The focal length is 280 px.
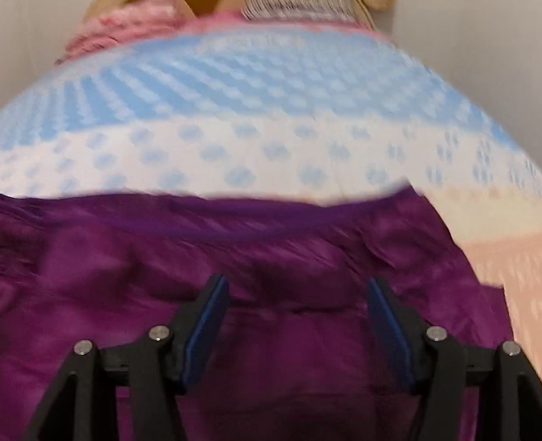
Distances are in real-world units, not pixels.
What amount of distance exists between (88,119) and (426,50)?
1.874 m

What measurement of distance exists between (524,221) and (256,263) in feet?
0.987

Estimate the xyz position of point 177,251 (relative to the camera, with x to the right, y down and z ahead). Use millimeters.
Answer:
(-56, 18, 157)

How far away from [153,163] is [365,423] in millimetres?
297

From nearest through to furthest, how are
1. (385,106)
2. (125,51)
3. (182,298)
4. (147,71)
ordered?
(182,298) → (385,106) → (147,71) → (125,51)

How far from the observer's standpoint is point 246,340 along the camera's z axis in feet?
0.439

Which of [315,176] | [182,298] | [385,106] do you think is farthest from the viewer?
[385,106]

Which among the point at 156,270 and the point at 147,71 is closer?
the point at 156,270

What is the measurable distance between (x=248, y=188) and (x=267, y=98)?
20.7cm

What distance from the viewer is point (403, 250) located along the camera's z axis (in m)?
0.146

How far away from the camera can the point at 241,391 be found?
0.113m

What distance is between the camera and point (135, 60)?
629mm

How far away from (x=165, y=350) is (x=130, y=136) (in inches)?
13.32

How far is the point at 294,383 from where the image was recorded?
0.116 metres

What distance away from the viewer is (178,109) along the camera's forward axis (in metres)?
0.375

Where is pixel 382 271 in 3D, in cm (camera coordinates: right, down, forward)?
(6.3, 3.0, 14.8)

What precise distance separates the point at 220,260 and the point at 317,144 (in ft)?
0.663

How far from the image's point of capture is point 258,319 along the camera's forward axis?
5.68 inches

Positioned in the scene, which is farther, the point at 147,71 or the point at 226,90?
the point at 147,71

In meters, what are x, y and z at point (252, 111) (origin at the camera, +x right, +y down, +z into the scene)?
(-0.028, -0.149, 0.360)

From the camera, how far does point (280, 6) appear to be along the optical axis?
1.004 m

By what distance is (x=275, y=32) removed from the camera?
78.5 centimetres

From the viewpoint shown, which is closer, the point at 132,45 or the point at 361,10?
the point at 132,45
